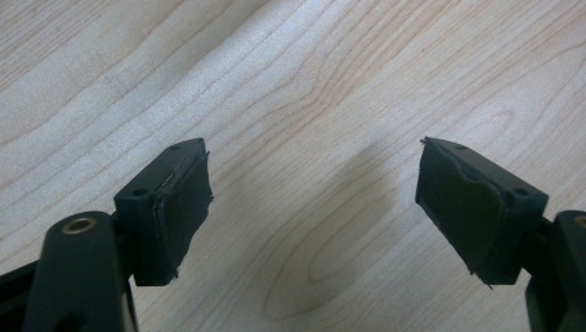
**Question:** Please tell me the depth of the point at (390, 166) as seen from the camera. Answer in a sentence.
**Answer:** It's 11.7cm away.

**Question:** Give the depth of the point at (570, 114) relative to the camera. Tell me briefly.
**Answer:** Close to 12.1cm.

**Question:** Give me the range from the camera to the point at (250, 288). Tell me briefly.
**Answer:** Estimated at 11.3cm.

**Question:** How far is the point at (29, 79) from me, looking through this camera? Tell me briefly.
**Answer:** Roughly 11.4cm from the viewpoint.

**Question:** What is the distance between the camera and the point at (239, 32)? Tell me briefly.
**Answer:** Maybe 11.8cm.

